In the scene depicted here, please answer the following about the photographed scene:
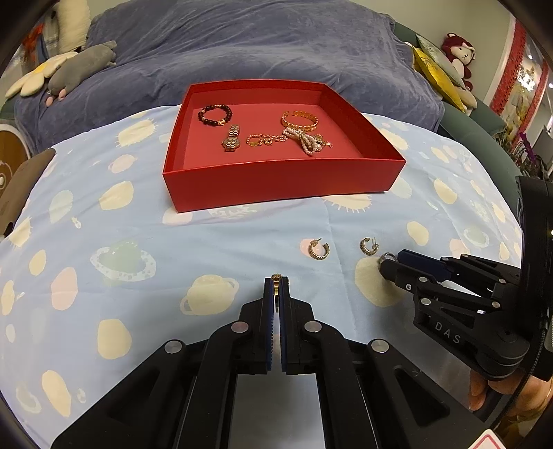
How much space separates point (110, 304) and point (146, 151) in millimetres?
198

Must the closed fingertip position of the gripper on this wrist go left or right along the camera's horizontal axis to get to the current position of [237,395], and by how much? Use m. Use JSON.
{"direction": "left", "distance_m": 0.026}

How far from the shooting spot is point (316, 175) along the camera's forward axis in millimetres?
187

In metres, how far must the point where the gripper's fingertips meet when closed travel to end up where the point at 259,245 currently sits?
0.054

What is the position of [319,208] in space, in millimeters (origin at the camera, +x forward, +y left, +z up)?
(204, -40, 23)

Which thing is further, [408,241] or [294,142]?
[294,142]

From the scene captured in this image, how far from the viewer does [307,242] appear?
0.601 ft

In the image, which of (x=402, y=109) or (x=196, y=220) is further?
(x=402, y=109)

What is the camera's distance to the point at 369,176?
204 millimetres

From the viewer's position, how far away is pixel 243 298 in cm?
14.9

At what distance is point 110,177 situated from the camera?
198 mm

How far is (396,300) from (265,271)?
0.118 m

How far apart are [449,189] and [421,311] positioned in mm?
270

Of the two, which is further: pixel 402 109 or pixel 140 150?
pixel 402 109

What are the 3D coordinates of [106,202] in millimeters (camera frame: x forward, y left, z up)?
(177, 186, 32)

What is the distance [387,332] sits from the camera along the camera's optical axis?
0.144 meters

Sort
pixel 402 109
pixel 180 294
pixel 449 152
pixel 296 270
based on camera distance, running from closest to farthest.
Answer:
1. pixel 180 294
2. pixel 296 270
3. pixel 449 152
4. pixel 402 109

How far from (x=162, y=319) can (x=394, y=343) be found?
18.0cm

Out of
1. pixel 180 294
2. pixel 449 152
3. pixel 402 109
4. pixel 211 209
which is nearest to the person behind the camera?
pixel 180 294

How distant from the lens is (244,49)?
0.649 meters

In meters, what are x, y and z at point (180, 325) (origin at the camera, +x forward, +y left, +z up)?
(0.130, 0.069, -0.066)

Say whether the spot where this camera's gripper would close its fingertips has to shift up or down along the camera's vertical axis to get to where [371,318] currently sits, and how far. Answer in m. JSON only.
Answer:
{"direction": "down", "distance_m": 0.035}

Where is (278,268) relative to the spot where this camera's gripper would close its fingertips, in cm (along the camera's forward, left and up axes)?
(3.6, -0.1, 0.7)

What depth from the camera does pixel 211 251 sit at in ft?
0.546

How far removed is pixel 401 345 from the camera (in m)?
0.137

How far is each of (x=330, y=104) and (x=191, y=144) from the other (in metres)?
0.240

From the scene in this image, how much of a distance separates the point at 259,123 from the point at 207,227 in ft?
0.633
